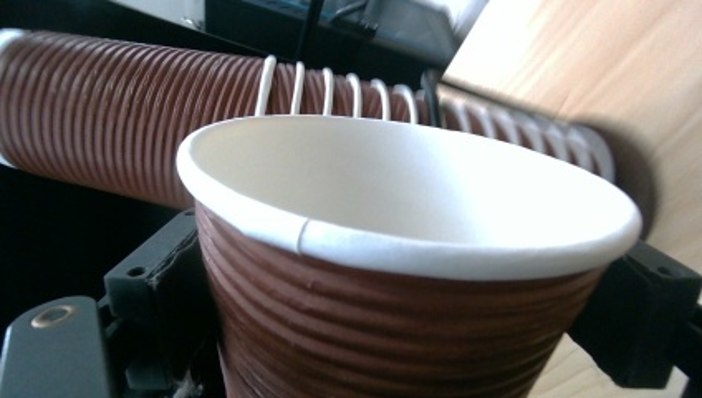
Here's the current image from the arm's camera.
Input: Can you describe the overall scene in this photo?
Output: A brown paper cup with a white rim is held upright between the dark jaws of a gripper, and its inside looks empty. Behind it lies a long stack of similar brown cups nested together on their side. A light wood-grained surface is visible on the right, and the area on the left is mostly dark.
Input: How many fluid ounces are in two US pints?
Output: Two US pints contain 32 US fluid ounces.
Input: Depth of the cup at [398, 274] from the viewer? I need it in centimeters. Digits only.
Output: 4.2
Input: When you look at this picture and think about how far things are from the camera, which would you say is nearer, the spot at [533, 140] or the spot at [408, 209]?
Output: spot at [408, 209]
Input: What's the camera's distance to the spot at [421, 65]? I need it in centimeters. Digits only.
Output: 147.0
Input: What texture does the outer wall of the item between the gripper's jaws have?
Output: It has a ridged, rippled texture with raised bands running around it.
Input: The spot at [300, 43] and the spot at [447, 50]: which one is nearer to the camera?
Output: spot at [300, 43]
